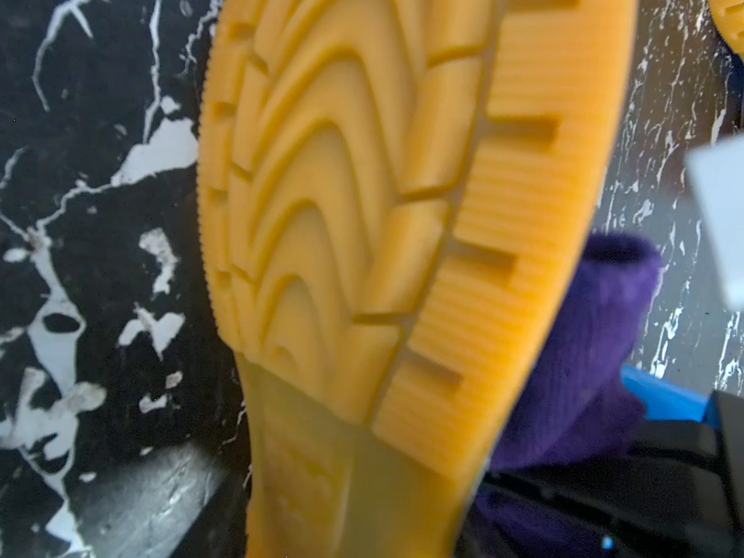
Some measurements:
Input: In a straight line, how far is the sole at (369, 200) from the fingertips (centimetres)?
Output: approximately 6.9 centimetres
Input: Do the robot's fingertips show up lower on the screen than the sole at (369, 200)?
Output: yes
